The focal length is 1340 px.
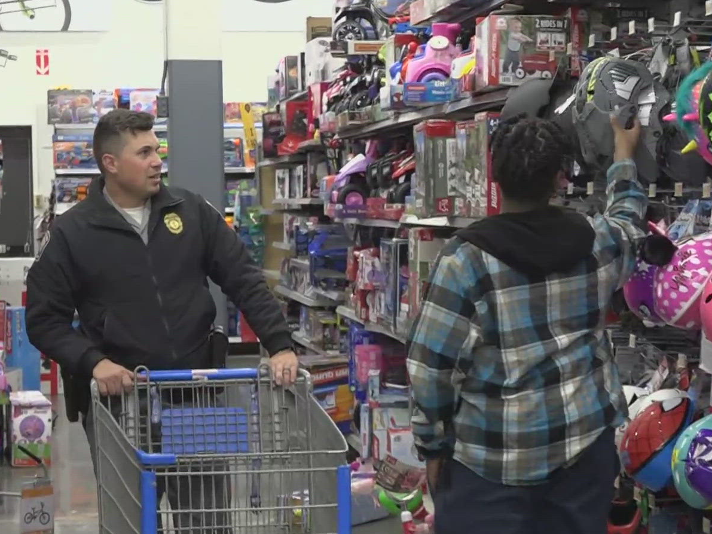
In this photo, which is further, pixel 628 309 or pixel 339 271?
pixel 339 271

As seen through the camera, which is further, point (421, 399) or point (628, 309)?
point (628, 309)

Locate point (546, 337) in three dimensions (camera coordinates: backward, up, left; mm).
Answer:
(-2829, -150, -404)

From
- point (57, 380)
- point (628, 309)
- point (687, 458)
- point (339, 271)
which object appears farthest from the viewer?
point (57, 380)

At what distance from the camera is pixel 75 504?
22.1 feet

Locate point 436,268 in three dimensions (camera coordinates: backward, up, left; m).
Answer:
(-2.85, 0.00, -0.17)

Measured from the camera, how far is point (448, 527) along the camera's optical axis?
2.89 meters

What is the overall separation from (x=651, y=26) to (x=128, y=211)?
65.1 inches

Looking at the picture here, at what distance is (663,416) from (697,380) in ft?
0.78

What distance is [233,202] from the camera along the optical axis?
41.1 feet

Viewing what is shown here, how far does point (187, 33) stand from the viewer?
24.5ft

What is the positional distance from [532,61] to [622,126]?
1102 mm

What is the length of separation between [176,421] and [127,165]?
0.79 m

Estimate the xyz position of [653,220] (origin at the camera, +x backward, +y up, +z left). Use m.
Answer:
(-4.30, 0.15, -0.96)

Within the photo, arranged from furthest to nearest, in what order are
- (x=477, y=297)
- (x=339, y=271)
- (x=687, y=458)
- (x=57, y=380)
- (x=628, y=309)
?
(x=57, y=380)
(x=339, y=271)
(x=628, y=309)
(x=687, y=458)
(x=477, y=297)

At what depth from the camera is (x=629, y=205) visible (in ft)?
10.1

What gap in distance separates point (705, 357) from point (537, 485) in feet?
3.78

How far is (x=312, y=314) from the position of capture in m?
8.98

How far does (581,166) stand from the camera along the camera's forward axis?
4252 mm

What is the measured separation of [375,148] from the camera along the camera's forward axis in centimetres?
737

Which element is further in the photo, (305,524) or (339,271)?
(339,271)

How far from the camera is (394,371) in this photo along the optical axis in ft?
23.3

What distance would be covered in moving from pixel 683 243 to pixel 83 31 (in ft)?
32.4
